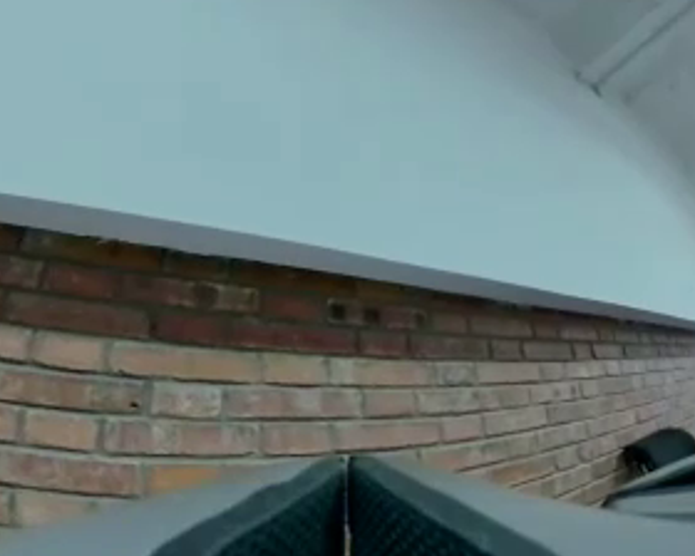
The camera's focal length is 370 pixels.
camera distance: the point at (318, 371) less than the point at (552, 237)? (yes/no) Yes.
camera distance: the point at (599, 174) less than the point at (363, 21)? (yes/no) No.
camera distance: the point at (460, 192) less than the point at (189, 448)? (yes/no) No.
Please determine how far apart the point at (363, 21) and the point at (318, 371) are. Around 90.4 centimetres, point to point.
